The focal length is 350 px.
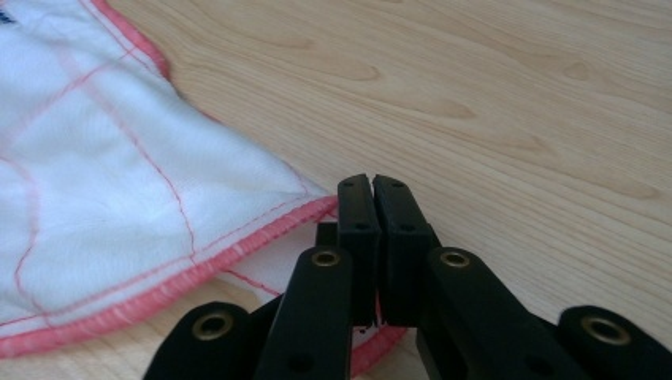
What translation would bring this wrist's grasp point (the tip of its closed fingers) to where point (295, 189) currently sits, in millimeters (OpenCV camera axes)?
(-23, -7, 14)

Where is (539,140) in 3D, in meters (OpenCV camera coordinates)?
(0.094, -0.023, 0.158)

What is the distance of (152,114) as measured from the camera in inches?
6.03

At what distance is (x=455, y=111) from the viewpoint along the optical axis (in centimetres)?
16.5

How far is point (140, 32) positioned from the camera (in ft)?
0.605

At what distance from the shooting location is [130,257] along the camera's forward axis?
0.105m

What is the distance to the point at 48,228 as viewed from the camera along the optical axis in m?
0.119

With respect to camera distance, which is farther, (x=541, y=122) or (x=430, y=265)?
(x=541, y=122)

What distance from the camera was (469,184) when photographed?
0.479ft

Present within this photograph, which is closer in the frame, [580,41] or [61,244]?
[61,244]

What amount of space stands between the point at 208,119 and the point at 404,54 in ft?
0.350

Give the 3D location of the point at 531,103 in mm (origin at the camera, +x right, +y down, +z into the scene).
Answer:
(97, -42, 168)

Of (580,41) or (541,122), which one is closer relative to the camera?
(541,122)

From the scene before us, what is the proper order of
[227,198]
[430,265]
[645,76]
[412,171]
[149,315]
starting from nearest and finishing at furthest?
[430,265]
[149,315]
[227,198]
[412,171]
[645,76]

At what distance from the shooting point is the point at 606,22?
20.0 cm

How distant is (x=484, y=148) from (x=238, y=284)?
0.390 feet

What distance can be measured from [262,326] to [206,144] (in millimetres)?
95

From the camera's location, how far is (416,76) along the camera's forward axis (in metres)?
0.176

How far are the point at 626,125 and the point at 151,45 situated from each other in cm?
24.1

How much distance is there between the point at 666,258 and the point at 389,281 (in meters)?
0.127

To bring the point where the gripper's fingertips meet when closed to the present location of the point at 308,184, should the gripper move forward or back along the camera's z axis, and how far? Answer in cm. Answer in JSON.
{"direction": "forward", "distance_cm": 1.9}

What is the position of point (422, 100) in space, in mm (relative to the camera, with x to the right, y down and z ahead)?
(43, -44, 168)

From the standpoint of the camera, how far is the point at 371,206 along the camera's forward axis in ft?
0.290

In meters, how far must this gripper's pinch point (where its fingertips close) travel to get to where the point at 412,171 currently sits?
0.046

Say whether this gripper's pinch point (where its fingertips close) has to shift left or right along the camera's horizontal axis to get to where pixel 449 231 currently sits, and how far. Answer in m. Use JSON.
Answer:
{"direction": "right", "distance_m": 0.036}

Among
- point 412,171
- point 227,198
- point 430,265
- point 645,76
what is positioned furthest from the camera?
point 645,76

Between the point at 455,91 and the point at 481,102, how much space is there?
13mm
